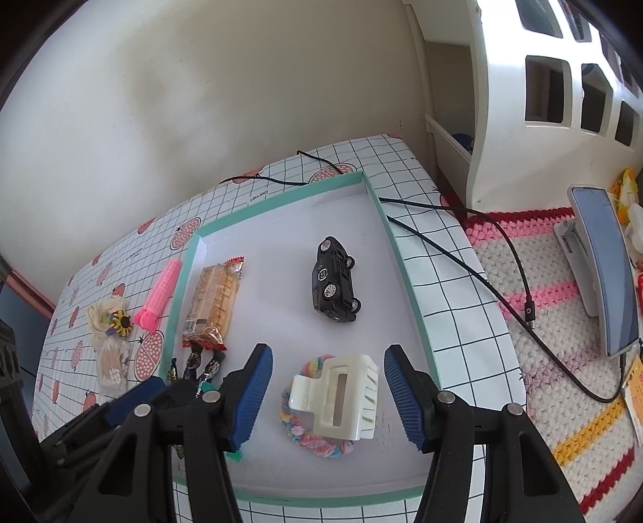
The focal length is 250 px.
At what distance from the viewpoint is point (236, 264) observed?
25.0 cm

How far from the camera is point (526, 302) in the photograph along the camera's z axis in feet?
0.519

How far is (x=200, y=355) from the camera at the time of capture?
0.648ft

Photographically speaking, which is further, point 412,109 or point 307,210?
point 412,109

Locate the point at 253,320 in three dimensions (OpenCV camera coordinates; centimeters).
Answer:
(-6.7, 3.4, 22.1)

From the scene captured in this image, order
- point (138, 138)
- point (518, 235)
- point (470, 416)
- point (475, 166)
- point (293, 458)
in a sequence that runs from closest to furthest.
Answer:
point (470, 416), point (293, 458), point (475, 166), point (518, 235), point (138, 138)

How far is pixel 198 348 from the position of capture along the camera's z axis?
0.198 meters

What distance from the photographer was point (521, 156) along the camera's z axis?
150 millimetres

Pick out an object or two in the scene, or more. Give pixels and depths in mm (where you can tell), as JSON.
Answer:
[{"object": "phone", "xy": [605, 266]}, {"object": "grey stand", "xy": [573, 258]}, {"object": "crocheted mat", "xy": [563, 386]}, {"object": "cream wall", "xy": [201, 101], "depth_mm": 334}, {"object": "checked tablecloth", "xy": [446, 278], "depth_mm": 194}]

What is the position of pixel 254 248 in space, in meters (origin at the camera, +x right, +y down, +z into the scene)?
(-0.082, -0.040, 0.275)

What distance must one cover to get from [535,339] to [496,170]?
15.1 centimetres

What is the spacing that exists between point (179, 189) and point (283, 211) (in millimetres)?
394

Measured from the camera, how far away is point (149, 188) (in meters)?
0.470

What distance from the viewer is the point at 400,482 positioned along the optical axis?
118 millimetres

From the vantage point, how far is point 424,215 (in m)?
0.239

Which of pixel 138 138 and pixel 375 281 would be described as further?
pixel 138 138

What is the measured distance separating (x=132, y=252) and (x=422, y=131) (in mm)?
665

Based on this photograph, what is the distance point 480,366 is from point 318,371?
0.384ft
